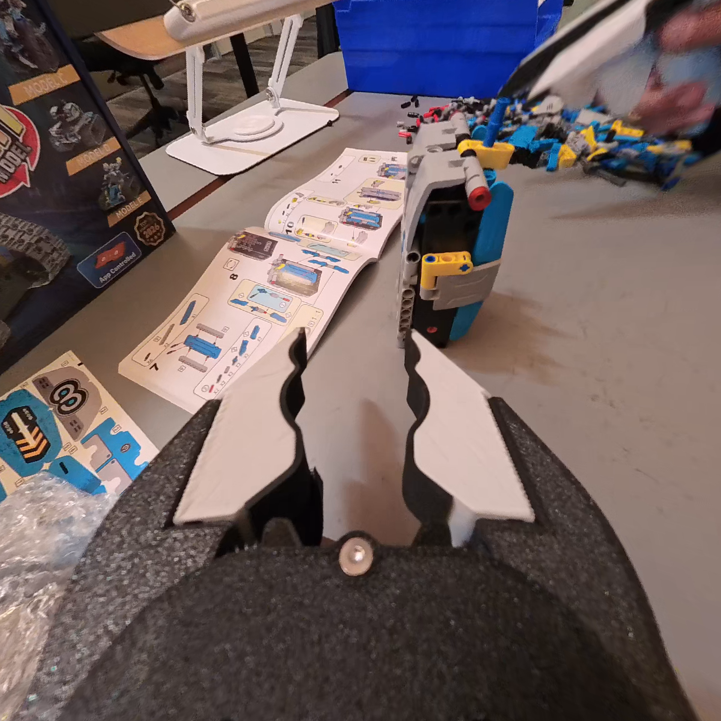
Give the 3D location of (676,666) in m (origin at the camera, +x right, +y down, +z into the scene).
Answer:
(0.123, 0.120, 0.118)

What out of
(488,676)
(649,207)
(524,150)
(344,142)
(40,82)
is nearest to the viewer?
(488,676)

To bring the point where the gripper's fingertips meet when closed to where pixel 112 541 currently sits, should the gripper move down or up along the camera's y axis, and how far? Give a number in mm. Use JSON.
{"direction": "down", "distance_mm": 49}

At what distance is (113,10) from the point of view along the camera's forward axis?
9.61 inches

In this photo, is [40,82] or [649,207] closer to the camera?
[40,82]

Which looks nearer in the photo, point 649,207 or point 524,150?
point 649,207

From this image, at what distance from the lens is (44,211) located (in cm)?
21.9

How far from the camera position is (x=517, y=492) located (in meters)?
0.066

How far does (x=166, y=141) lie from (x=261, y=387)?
2.763 m

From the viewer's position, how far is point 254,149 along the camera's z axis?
412 millimetres

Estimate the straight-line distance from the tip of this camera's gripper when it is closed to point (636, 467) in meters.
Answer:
0.161

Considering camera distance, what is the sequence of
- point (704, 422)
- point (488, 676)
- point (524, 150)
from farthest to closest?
point (524, 150) → point (704, 422) → point (488, 676)

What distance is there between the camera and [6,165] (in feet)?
0.639

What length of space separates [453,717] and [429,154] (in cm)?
16.4

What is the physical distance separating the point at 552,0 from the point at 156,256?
688mm

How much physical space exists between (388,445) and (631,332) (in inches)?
7.18

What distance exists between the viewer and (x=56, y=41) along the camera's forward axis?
19.5 centimetres

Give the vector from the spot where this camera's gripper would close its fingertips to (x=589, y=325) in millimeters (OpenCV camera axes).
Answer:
(159, -10, 57)

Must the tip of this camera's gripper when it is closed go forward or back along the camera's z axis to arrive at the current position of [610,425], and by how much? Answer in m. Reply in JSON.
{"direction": "forward", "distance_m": 0.019}

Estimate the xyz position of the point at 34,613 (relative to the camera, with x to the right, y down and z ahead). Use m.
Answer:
(-0.118, 0.092, 0.110)

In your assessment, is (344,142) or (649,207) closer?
(649,207)

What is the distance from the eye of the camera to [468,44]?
1.318ft

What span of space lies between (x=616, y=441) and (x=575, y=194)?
0.840 feet

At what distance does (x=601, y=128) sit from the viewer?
348 millimetres

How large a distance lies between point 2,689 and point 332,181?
1.322 ft

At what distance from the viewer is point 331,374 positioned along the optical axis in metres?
0.207

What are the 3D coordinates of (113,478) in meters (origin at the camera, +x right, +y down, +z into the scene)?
(-0.146, 0.070, 0.179)
